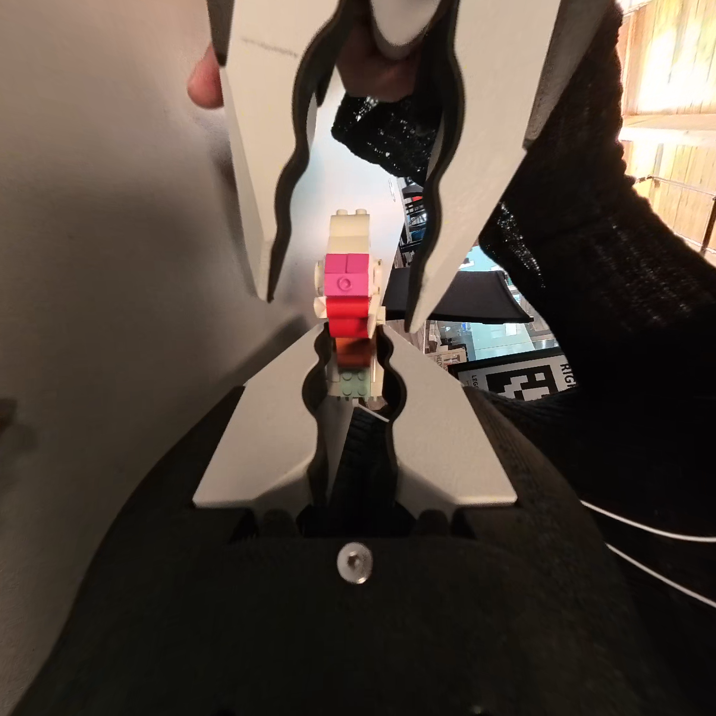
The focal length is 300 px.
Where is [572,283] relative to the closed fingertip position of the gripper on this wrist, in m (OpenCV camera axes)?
(0.188, -0.050, 0.112)

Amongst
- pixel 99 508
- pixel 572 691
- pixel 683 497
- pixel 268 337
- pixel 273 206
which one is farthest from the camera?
pixel 683 497

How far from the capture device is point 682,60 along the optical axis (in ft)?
10.466

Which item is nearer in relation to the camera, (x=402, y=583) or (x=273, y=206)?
(x=402, y=583)

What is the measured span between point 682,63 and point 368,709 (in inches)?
222.35

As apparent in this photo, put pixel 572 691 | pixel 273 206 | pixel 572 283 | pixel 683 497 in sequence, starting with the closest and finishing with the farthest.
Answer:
pixel 572 691
pixel 273 206
pixel 683 497
pixel 572 283

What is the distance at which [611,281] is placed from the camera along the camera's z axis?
9.72 inches

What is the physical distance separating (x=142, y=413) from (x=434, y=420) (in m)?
0.078

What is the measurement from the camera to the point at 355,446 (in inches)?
7.86

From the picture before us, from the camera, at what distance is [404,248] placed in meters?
3.809

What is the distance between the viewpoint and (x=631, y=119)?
3891 mm

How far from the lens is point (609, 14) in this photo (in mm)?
151

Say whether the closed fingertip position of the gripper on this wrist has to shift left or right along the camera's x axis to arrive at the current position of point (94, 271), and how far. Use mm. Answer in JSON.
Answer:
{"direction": "left", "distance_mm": 65}

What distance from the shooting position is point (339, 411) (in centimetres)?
18.7

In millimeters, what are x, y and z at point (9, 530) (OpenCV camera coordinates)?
(-64, 31, 55)

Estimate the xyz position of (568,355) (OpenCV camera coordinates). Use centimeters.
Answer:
(20.9, -0.2, 29.9)

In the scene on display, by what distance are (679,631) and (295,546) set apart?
208 mm

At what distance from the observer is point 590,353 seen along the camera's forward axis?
0.896ft

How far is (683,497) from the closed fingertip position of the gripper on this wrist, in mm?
216

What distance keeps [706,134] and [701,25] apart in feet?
4.036

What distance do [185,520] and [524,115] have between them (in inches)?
5.09

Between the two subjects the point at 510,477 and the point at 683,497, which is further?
the point at 683,497

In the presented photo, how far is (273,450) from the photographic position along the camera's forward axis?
74 millimetres

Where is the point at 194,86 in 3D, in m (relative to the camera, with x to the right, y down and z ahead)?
(-0.055, -0.092, 0.102)

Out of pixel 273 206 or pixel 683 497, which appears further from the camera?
pixel 683 497

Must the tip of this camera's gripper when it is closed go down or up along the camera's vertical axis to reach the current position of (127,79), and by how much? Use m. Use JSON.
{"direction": "up", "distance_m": 0.068}

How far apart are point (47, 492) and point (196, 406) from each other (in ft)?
0.125
